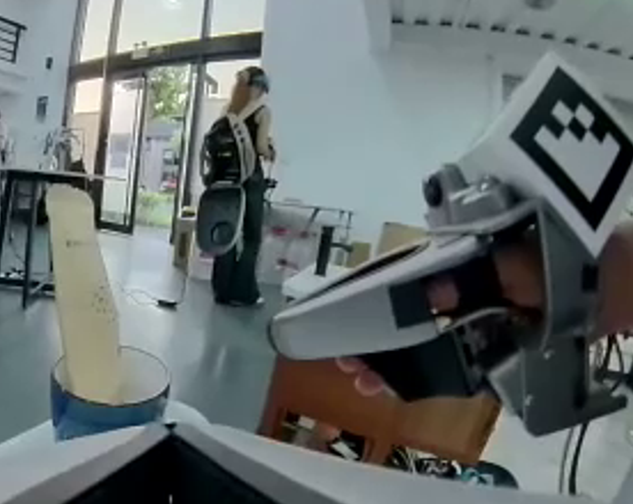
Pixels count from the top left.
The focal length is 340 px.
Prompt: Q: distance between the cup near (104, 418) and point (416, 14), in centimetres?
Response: 385

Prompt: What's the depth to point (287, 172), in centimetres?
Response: 354

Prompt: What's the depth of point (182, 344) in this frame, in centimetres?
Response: 156

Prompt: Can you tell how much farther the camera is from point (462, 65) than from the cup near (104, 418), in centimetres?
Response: 309

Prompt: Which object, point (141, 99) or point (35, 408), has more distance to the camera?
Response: point (141, 99)

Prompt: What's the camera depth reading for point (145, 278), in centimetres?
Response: 247

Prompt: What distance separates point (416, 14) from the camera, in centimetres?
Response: 305

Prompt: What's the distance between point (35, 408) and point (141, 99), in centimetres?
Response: 451

